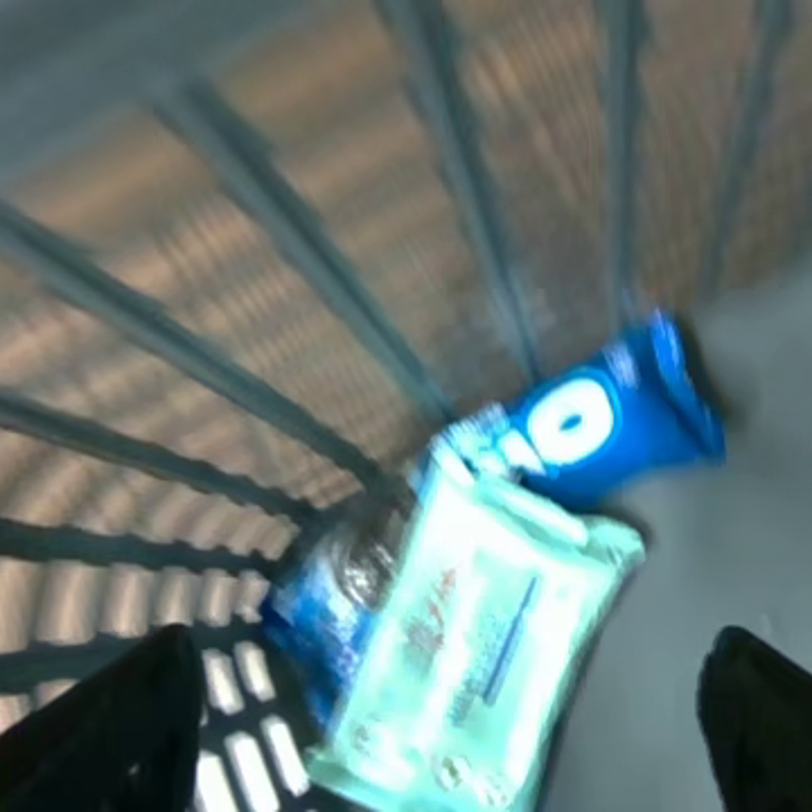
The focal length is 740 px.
The distance separating the blue packet at pixel (619, 420) from the fingertips is 17.7 centimetres.
